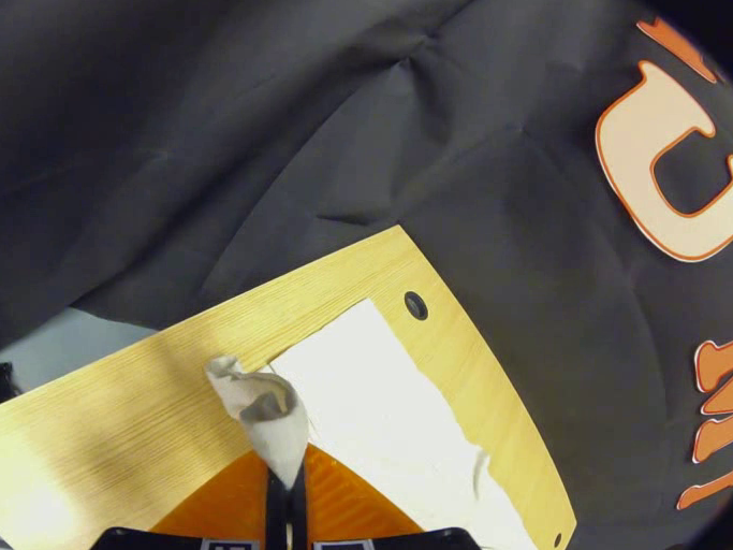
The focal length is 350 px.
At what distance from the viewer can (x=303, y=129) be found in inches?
18.68

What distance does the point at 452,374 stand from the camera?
0.526 m

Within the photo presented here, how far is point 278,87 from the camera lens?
0.392m

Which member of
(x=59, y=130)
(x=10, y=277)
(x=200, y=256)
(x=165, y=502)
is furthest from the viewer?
(x=200, y=256)

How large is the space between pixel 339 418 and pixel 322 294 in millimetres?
180

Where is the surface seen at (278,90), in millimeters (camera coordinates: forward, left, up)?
(397, 102, 289)

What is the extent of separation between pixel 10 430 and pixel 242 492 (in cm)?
22.6

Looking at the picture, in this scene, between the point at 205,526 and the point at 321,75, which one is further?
the point at 321,75

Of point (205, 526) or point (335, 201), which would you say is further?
point (335, 201)

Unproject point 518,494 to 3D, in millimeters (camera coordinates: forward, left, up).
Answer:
(469, -319, -437)

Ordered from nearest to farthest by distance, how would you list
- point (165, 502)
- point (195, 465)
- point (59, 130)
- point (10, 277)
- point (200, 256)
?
point (165, 502)
point (195, 465)
point (59, 130)
point (10, 277)
point (200, 256)

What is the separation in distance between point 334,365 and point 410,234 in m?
0.408

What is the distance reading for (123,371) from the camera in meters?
0.222

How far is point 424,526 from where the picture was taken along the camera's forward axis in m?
0.313

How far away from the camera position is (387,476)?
1.076ft

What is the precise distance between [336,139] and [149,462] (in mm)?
514

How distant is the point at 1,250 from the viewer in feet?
0.990

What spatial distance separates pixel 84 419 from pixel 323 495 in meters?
0.223

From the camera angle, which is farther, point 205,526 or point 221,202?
point 221,202

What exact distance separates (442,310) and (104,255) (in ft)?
2.140

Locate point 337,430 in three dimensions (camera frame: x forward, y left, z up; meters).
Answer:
(0.324, 0.023, -0.183)

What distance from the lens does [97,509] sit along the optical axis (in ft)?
0.440

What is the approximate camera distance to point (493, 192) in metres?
0.563
